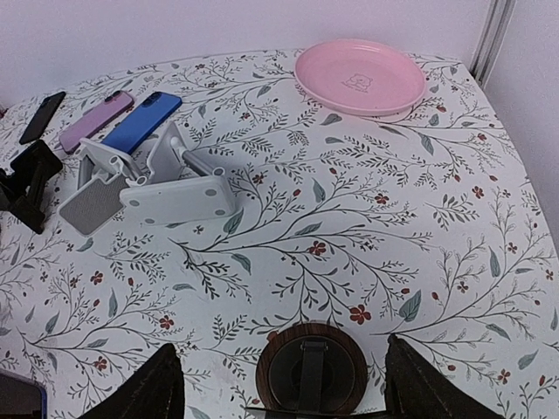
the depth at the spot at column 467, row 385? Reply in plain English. Seen from the camera, the spot at column 467, row 385 lies at a depth of 198 mm.
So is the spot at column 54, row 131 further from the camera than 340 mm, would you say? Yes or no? Yes
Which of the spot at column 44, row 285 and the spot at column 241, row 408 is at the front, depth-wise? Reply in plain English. The nearer to the camera, of the spot at column 44, row 285 and the spot at column 241, row 408, is the spot at column 241, row 408.
